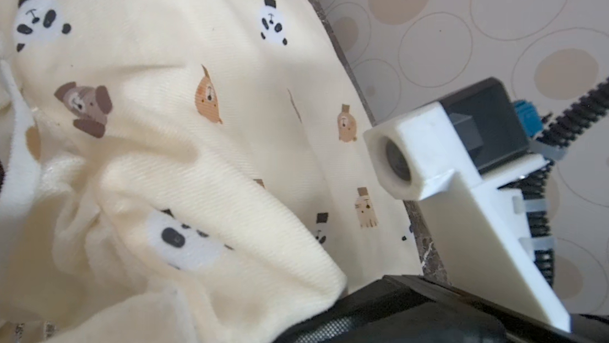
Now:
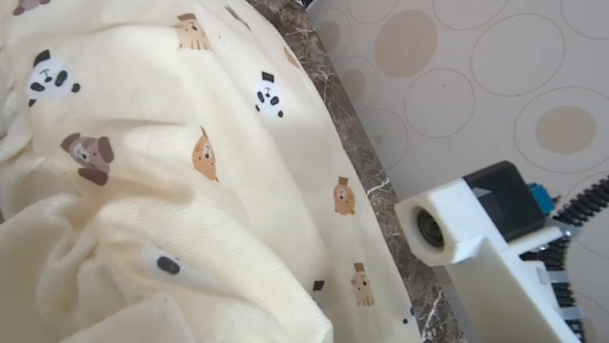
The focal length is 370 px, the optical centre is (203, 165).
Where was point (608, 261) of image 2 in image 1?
[599, 208]
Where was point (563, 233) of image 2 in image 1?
moved
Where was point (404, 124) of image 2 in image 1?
[398, 74]
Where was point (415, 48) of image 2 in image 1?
out of view
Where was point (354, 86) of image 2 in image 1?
[346, 35]
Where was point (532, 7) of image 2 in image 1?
out of view
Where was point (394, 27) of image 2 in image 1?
out of view
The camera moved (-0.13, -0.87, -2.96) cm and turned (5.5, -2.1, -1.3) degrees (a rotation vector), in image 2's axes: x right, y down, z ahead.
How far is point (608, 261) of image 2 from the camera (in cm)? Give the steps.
In image 1: (599, 208)
Lens distortion: small
Without the rotation = (599, 208) rotated by (-5.5, 2.1, 1.3) degrees = (635, 257)
Shift in x = 635 - 608 = 27 px
Pixels from centre = 635 - 203 = 432 px
Depth = (focal length · move right - pixels from centre · move ahead) / shift = (370 · (-0.13) - 432 · (-2.96)) / 27 = (-48.1 - (-1278.72)) / 27 = 1230.62 / 27 = 45.6 cm
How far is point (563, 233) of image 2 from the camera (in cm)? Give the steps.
In image 1: it moved, so can't triangulate
Depth by eye ≈ 15.8 cm
